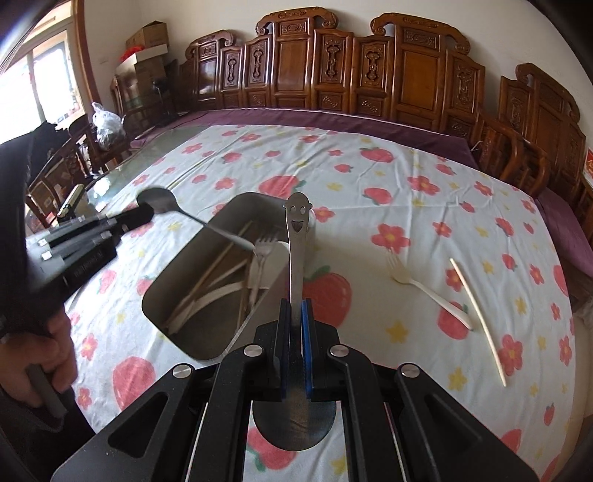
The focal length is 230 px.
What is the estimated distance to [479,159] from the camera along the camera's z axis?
668mm

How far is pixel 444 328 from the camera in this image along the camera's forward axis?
0.208m

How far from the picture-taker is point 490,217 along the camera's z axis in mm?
318

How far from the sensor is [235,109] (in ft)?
4.107

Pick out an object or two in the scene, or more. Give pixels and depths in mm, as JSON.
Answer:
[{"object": "steel fork", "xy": [264, 247], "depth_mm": 267}, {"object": "metal tray", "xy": [208, 345], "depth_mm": 219}, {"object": "cream plastic fork", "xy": [426, 293], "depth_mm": 240}, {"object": "single pale chopstick", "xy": [481, 320], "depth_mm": 201}, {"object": "flower-and-strawberry printed cloth", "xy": [371, 178], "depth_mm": 400}, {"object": "thin steel spoon", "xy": [159, 200], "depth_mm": 173}]

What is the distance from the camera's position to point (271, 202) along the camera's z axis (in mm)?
295

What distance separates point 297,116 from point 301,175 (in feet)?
2.583

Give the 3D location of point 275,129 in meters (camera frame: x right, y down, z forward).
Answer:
(-0.057, -0.350, 0.599)

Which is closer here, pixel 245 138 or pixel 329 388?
pixel 329 388

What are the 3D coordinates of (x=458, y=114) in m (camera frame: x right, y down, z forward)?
(0.800, -0.665, 0.753)

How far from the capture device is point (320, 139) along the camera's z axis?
0.526m

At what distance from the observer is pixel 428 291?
0.237 m

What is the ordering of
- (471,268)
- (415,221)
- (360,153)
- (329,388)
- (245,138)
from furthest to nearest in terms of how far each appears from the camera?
(245,138)
(360,153)
(415,221)
(471,268)
(329,388)

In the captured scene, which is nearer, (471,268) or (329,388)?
(329,388)

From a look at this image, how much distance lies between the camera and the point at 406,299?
23.9 centimetres

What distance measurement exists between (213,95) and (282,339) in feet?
5.837

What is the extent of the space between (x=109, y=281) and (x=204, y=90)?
5.456 feet

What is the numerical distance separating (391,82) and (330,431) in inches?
50.75
